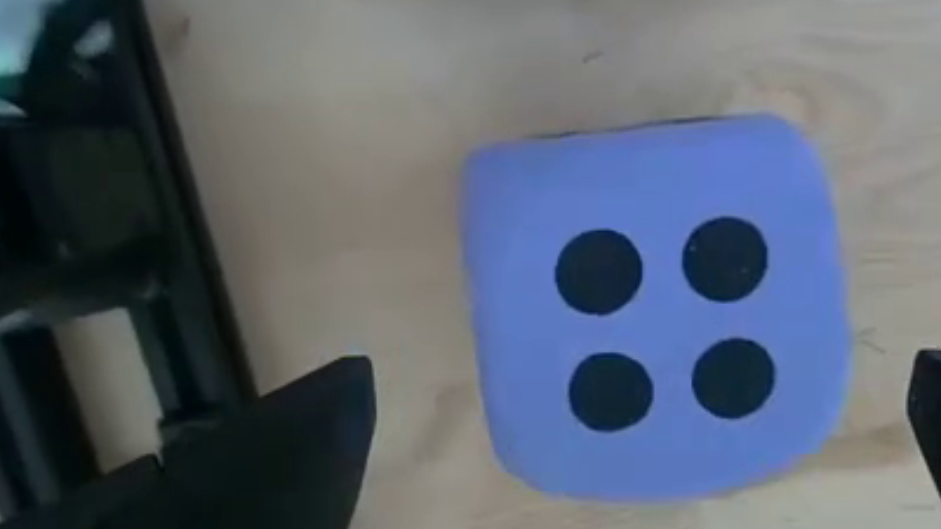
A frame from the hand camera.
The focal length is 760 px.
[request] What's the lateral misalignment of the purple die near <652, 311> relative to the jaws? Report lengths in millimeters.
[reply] right 7 mm
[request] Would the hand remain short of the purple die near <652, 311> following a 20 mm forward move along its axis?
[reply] yes
